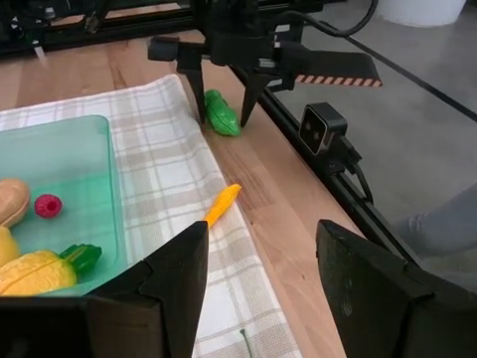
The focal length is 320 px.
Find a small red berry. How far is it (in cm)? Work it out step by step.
Location: (49, 205)
Opposite edges: (35, 200), (58, 211)
Size in pixels = √((58 − 35)² + (211 − 200)²) = 25 px
True size ≈ 2.3 cm
Distance = focal length × true size ÷ size in pixels = 320 × 2.3 ÷ 25 = 29.4 cm
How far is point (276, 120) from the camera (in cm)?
43.6
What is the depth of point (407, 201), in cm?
146.7
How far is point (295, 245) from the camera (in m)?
0.289
